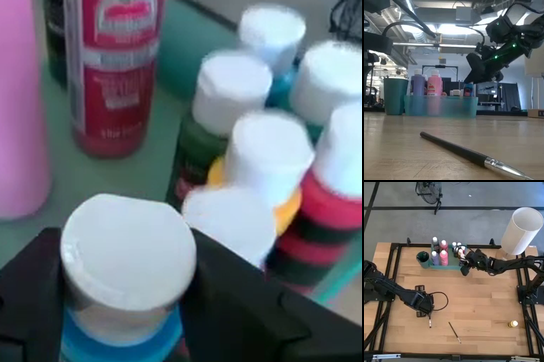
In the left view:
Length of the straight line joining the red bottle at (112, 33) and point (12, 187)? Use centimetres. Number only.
8.8
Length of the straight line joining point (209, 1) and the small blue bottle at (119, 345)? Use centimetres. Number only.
209.3
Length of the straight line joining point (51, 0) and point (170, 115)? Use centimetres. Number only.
10.4
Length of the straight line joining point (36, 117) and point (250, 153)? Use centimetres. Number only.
9.9
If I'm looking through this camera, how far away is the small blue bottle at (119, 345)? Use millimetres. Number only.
100
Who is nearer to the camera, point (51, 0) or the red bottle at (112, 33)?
red bottle at (112, 33)
